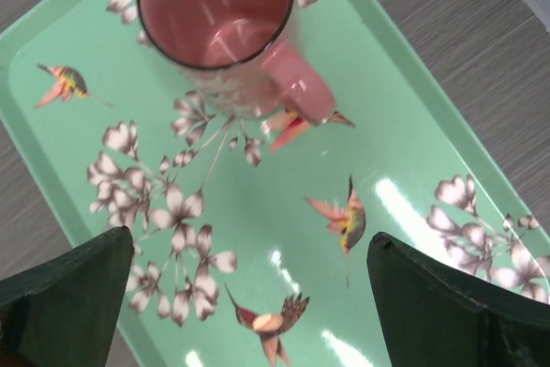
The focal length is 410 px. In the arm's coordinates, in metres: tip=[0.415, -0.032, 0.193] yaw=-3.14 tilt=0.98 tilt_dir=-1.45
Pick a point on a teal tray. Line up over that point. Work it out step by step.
Teal tray: pixel (142, 160)
Going straight down, the gripper lands at: (289, 235)
Gap right in the picture ≈ -0.123 m
Gap up in the picture ≈ 0.062 m
Picture right, in the arm's axes = (cos(yaw), sin(yaw)) = (cos(-3.14), sin(-3.14)) = (-1.000, -0.002)
Picture up, in the arm's axes = (-sin(yaw), cos(yaw)) = (0.002, -1.000)
Move = gap right × picture right + gap up × picture up = -0.123 × (-1.000, -0.002) + 0.062 × (0.002, -1.000) = (0.123, -0.062) m
Goal = tip + move = (0.415, -0.032) + (0.123, -0.062) = (0.538, -0.094) m
Distance to move = √(0.123² + (-0.062)²) = 0.138 m
Lined up already (within 0.02 m)? 0.138 ≥ 0.02, so no
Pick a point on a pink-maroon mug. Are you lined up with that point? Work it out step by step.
Pink-maroon mug: pixel (217, 6)
Going straight down, the gripper lands at: (289, 235)
Gap right in the picture ≈ -0.044 m
Gap up in the picture ≈ 0.160 m
Picture right, in the arm's axes = (cos(yaw), sin(yaw)) = (cos(-3.14), sin(-3.14)) = (-1.000, -0.002)
Picture up, in the arm's axes = (-sin(yaw), cos(yaw)) = (0.002, -1.000)
Move = gap right × picture right + gap up × picture up = -0.044 × (-1.000, -0.002) + 0.160 × (0.002, -1.000) = (0.044, -0.160) m
Goal = tip + move = (0.415, -0.032) + (0.044, -0.160) = (0.459, -0.192) m
Distance to move = √(0.044² + (-0.160)²) = 0.166 m
Lined up (within 0.02 m)? 0.166 ≥ 0.02, so no
